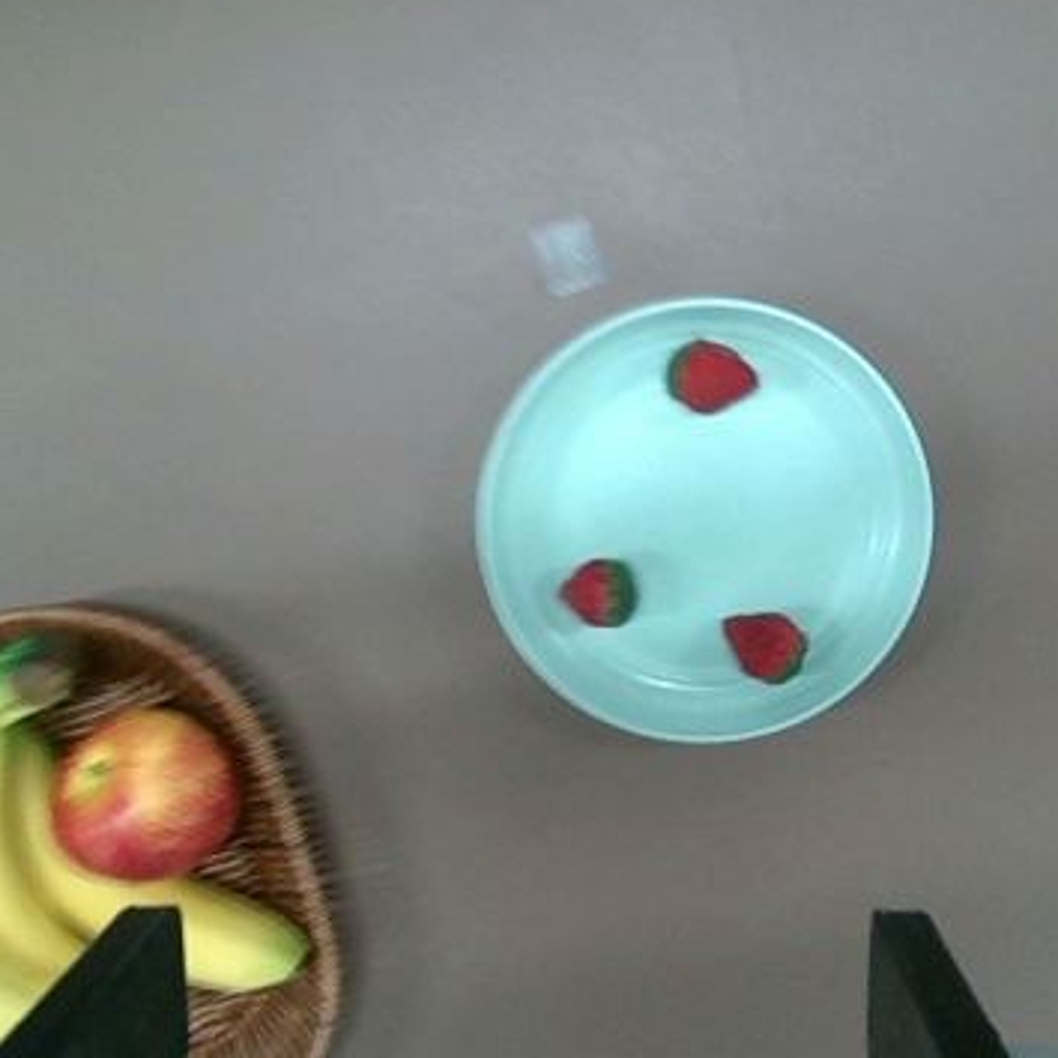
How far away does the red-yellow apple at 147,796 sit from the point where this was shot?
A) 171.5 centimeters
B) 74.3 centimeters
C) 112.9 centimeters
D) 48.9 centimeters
D
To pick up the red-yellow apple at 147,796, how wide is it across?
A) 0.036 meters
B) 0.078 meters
B
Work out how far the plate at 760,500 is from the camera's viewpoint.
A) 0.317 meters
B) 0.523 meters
B
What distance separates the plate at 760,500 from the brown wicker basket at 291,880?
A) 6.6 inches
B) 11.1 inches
B
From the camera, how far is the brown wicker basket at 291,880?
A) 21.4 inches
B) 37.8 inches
A
